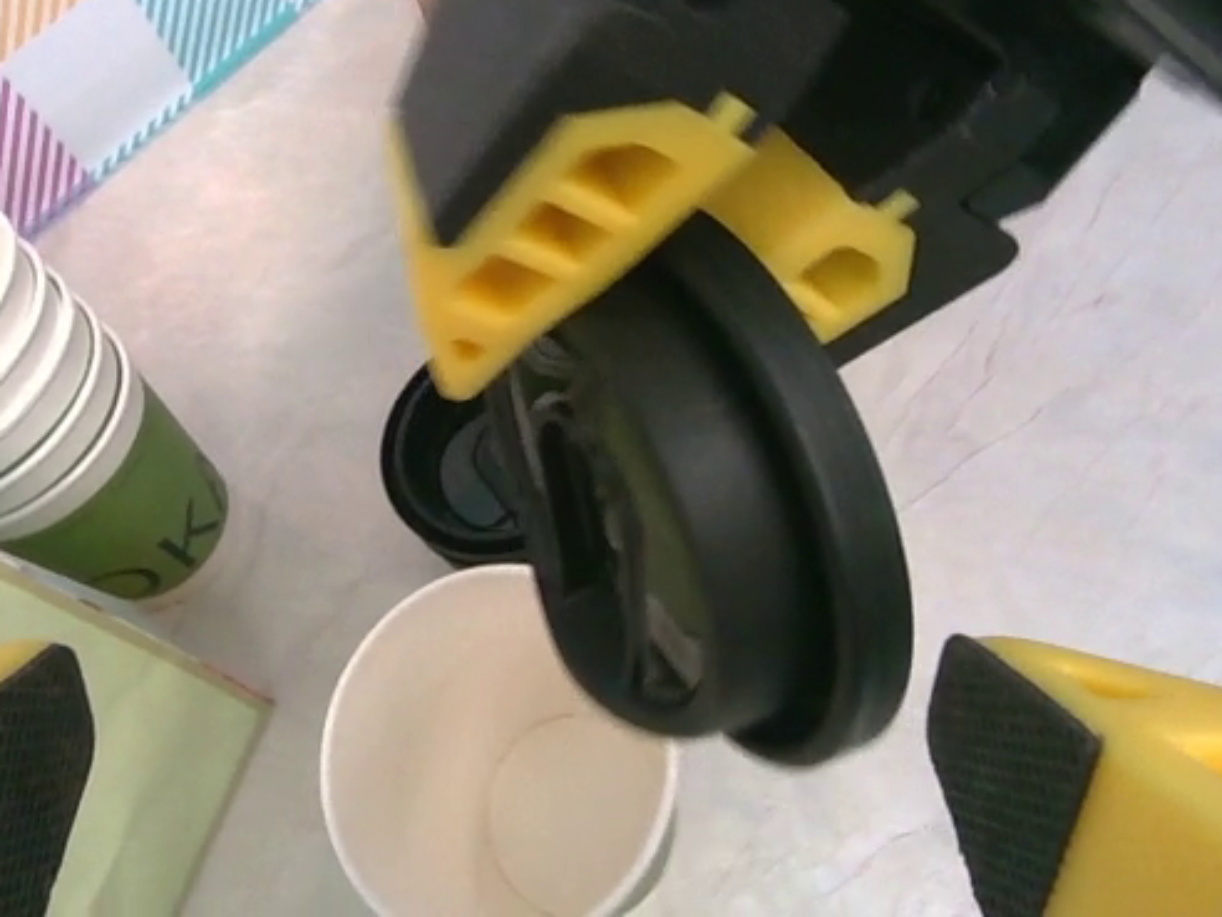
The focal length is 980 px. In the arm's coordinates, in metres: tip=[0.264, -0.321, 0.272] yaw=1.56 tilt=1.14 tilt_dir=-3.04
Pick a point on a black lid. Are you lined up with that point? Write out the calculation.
Black lid: pixel (738, 520)
Where the gripper would land, going straight down: below the image
Gap right in the image ~ 0.025 m
Gap up in the image ~ 0.021 m
Image right, in the arm's axes = (cos(yaw), sin(yaw)) = (cos(1.56), sin(1.56)) = (0.011, 1.000)
Image up, in the arm's axes = (-sin(yaw), cos(yaw)) = (-1.000, 0.011)
Move = gap right * image right + gap up * image up = 0.025 * (0.011, 1.000) + 0.021 * (-1.000, 0.011) = (-0.021, 0.025) m
Goal = tip + move = (0.264, -0.321) + (-0.021, 0.025) = (0.243, -0.296) m
Distance to move = sqrt((-0.021)**2 + 0.025**2) = 0.033 m
Lined up (within 0.02 m)? 0.033 >= 0.02, so no
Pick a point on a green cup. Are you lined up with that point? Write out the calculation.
Green cup: pixel (502, 781)
Where the gripper would land, going straight down: below the image
Gap right in the image ~ -0.064 m
Gap up in the image ~ 0.053 m
Image right, in the arm's axes = (cos(yaw), sin(yaw)) = (cos(1.56), sin(1.56)) = (0.011, 1.000)
Image up, in the arm's axes = (-sin(yaw), cos(yaw)) = (-1.000, 0.011)
Move = gap right * image right + gap up * image up = -0.064 * (0.011, 1.000) + 0.053 * (-1.000, 0.011) = (-0.054, -0.063) m
Goal = tip + move = (0.264, -0.321) + (-0.054, -0.063) = (0.210, -0.384) m
Distance to move = sqrt((-0.054)**2 + (-0.063)**2) = 0.083 m
Lined up (within 0.02 m)? 0.083 >= 0.02, so no
